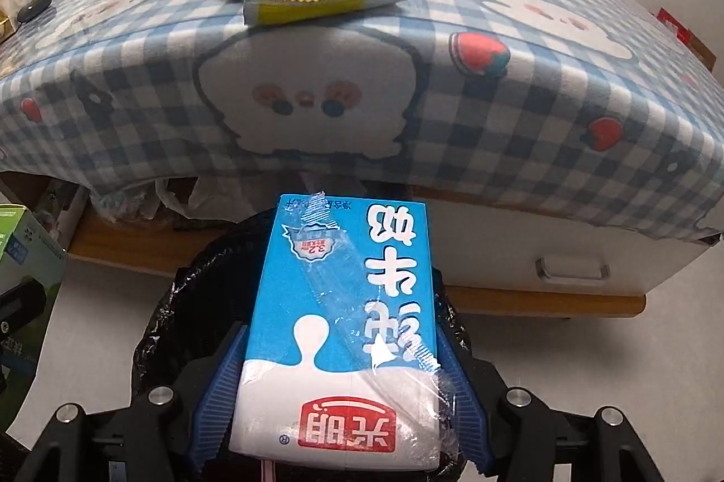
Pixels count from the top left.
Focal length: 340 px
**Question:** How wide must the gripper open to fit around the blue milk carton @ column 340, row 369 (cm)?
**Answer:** My estimate is 6.1 cm.

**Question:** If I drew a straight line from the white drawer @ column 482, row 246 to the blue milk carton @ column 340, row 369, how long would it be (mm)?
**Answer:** Close to 243 mm.

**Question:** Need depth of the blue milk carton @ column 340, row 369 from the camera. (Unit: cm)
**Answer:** About 10.2 cm.

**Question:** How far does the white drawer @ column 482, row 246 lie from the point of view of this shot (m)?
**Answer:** Close to 0.305 m.

